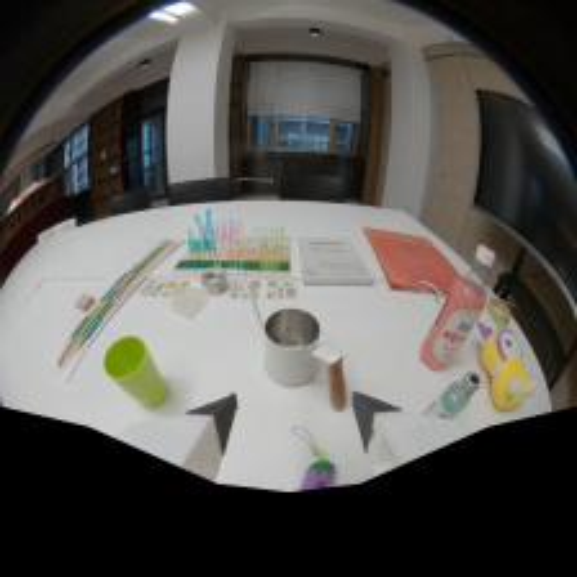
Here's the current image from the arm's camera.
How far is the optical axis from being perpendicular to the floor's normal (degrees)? 36 degrees.
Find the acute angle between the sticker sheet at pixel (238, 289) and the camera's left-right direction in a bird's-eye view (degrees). 3 degrees.
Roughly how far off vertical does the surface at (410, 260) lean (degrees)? 89 degrees.
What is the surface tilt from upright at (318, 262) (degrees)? 89 degrees.
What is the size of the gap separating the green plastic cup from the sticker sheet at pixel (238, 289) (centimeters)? 22.6cm.
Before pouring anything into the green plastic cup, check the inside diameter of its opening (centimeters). 6.9cm.
